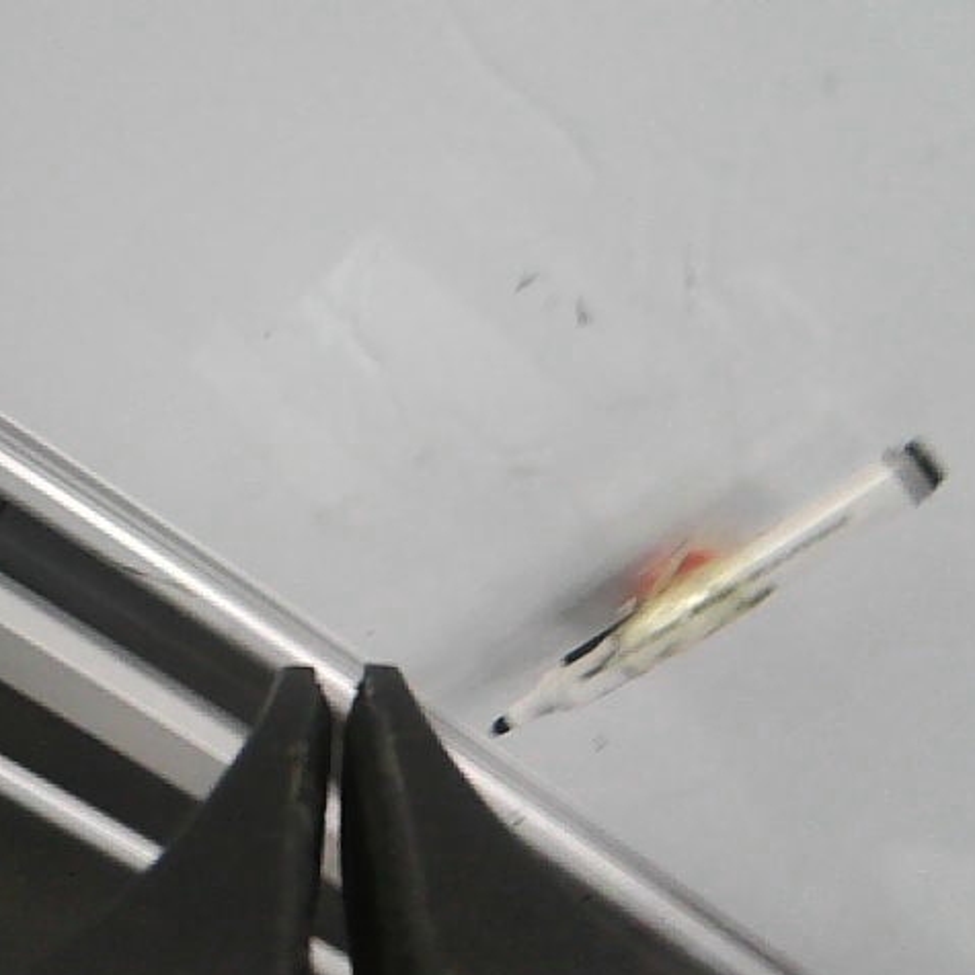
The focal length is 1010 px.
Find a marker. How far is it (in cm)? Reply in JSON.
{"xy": [700, 590], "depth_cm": 28.6}
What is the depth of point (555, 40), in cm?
23.5
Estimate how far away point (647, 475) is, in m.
0.287
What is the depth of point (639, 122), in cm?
24.3
